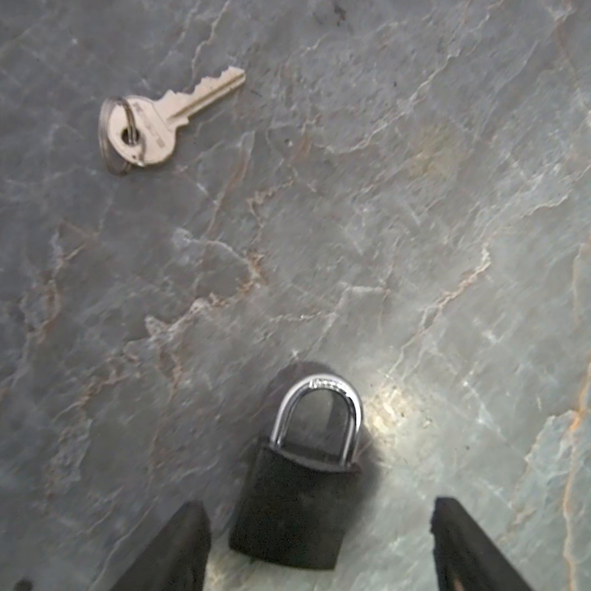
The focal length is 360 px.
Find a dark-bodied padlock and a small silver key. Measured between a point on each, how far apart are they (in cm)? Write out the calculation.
Dark-bodied padlock: at (294, 509), depth ~ 10.2 cm
Small silver key: at (141, 122), depth ~ 10.2 cm
Gap in the image plane ~ 11.1 cm
Depth gap = 10.2 - 10.2 = 0.0 cm
Distance = sqrt(gap in the image plane**2 + depth gap**2) = sqrt(11.1**2 + 0.0**2) = 11.1 cm
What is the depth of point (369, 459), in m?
0.118
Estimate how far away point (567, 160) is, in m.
0.135
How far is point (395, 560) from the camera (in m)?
0.120
